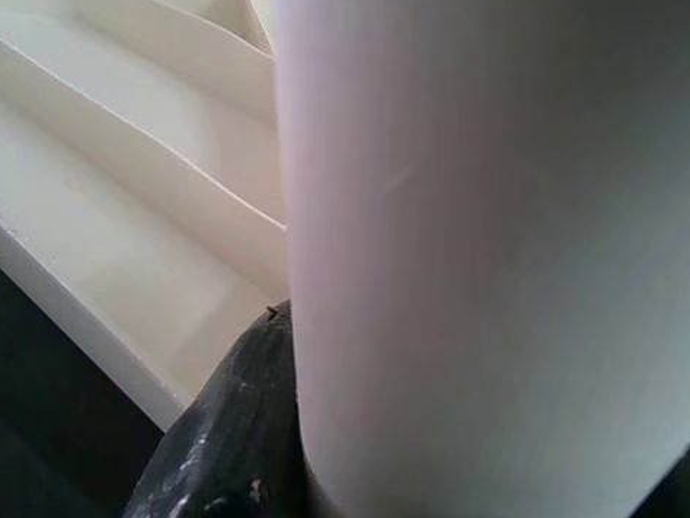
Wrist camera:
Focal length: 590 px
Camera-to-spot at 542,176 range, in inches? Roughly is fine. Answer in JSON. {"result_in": 2}
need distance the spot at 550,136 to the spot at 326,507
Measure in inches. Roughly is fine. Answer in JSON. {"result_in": 2}
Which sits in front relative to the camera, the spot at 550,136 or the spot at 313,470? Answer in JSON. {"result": "spot at 550,136"}
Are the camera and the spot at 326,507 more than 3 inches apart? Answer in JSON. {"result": false}
